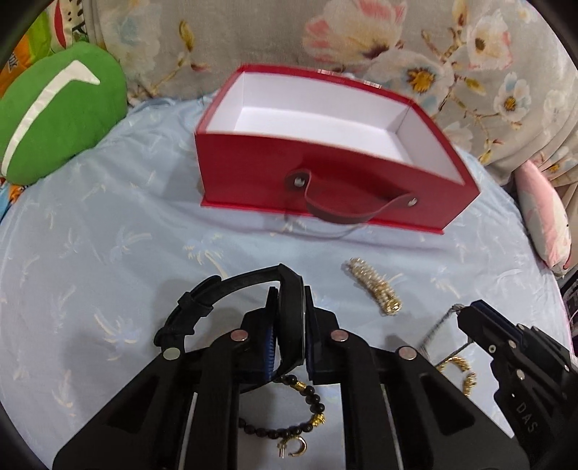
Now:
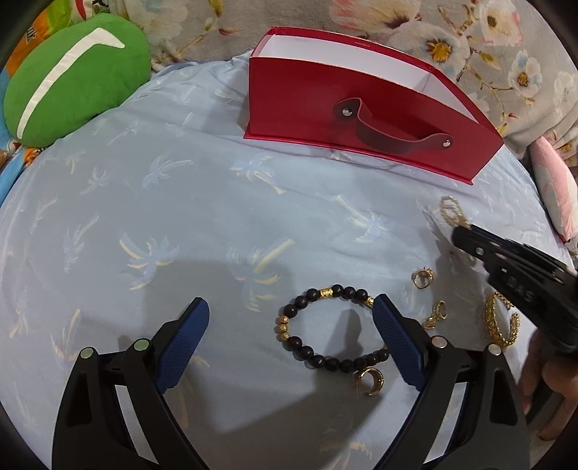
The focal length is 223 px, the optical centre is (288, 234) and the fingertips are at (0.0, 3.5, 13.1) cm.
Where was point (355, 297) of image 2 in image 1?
[286, 381]
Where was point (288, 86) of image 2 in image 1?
[236, 160]
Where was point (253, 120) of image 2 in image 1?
[207, 190]
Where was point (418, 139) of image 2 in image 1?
[374, 209]
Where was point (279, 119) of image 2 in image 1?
[232, 190]
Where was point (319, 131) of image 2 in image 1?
[274, 198]
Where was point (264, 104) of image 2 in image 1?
[216, 176]
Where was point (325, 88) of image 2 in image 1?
[275, 159]
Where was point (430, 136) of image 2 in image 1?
[388, 204]
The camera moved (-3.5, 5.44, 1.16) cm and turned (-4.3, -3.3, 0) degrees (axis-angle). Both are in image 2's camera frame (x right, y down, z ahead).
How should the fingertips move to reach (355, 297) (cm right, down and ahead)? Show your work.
In image 1: (286, 381)
Lens distortion: too large to triangulate
Depth by eye ≈ 12.9 cm
Right of the camera ≈ 4.1 cm
Down from the camera ≈ 3.8 cm
Offset = (right, down, depth) - fingertips = (4.1, 3.8, 12.9) - (0.0, 3.5, 13.1) = (4.1, 0.3, -0.2) cm
Would closing now pinch that exact spot? maybe
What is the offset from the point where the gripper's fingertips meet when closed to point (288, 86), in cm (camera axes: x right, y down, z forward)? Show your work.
In image 1: (236, 160)
Lens distortion: too large to triangulate
Depth by eye ≈ 16.7 cm
Right of the camera ≈ 0.0 cm
Down from the camera ≈ -13.2 cm
Offset = (right, down, depth) - fingertips = (0.0, -13.2, 16.7) - (0.0, 3.5, 13.1) = (0.0, -16.7, 3.6) cm
Would closing now pinch that exact spot? no
